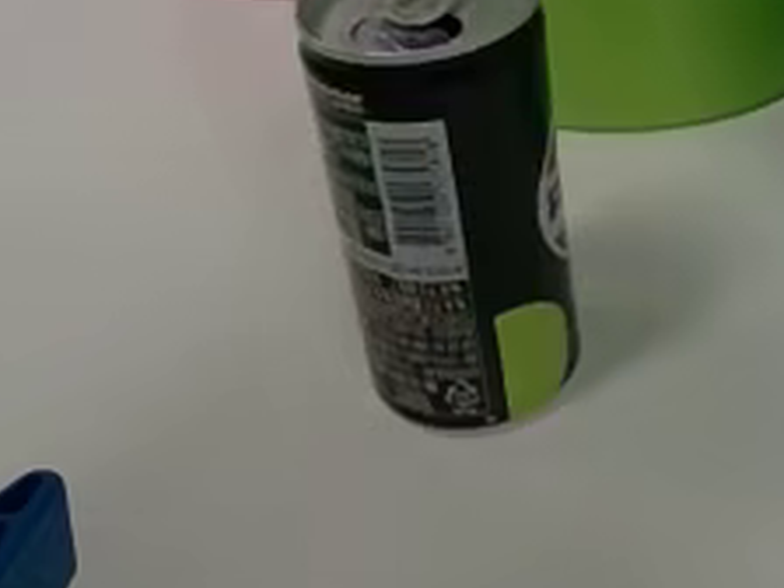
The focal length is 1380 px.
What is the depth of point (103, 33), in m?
0.520
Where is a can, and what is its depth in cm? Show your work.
Pixel: (432, 110)
Opposite edges: (338, 209), (553, 162)
Size in pixels = √((553 − 338)² + (209 − 162)²) = 220 px
Real size ≈ 4.7 cm
Depth = focal length × real size ÷ size in pixels = 1380 × 4.7 ÷ 220 = 29.5 cm
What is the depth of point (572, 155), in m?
0.421
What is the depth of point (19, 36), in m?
0.523
